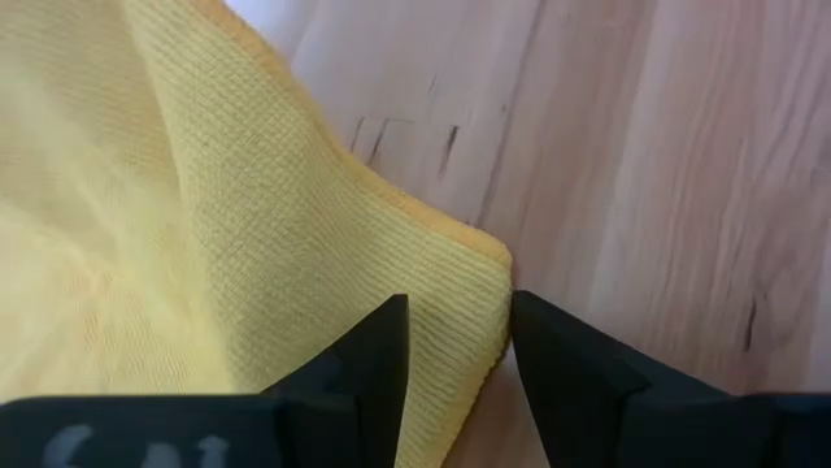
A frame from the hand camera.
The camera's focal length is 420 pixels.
<question>Should the end effector go left or right so it's aligned with the yellow towel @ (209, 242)?</question>
<answer>Left</answer>
<question>The yellow towel: how far above or below the gripper axis, as the wrist camera sees it? [cm] Roughly is fine. Spell it out.</question>
<answer>Up by two centimetres</answer>
<question>Depth to the yellow towel, please. [cm] Roughly is fine. Spell it out.</question>
<answer>Ten centimetres</answer>
